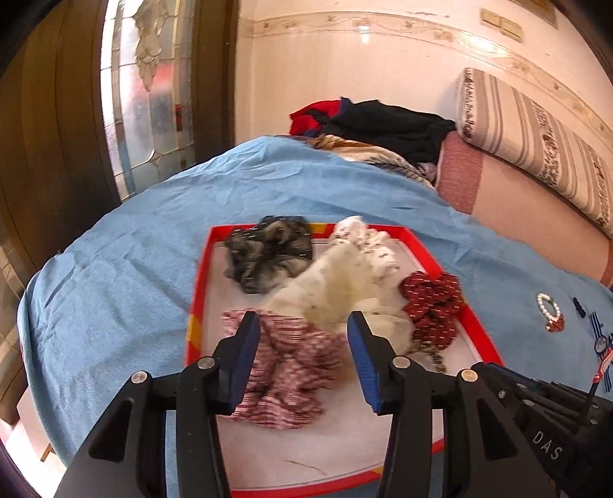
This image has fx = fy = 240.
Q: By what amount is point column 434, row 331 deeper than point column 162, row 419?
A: 5.1 inches
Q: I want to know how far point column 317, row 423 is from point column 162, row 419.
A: 4.6 inches
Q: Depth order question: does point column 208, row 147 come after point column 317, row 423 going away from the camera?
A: Yes
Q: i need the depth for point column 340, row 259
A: 7.8 inches
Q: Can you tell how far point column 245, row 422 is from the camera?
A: 5.2 inches
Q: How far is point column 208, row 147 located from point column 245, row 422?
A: 39.9 inches
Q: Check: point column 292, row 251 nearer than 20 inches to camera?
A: Yes
